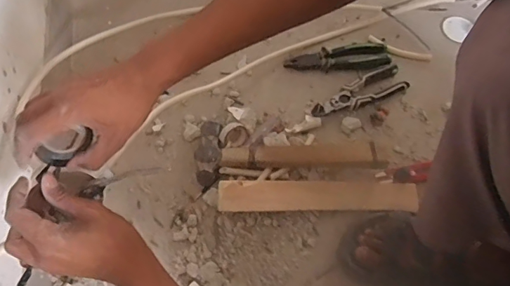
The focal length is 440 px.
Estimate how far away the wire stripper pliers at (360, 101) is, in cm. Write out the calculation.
Opposite edges: (310, 111), (397, 73)
Real size parallel to the image plane ≈ 16.5 cm
Apparent size = √((397 - 310)² + (111 - 73)²) = 95 px
Distance from the camera = focal length × real size / apparent size = 440 × 16.5 / 95 = 76.4 cm
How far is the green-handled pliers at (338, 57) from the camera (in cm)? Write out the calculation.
Opposite edges: (283, 63), (391, 58)
Real size parallel to the image plane ≈ 19.9 cm
Apparent size = √((391 - 283)² + (63 - 58)²) = 108 px
Distance from the camera = focal length × real size / apparent size = 440 × 19.9 / 108 = 81.1 cm
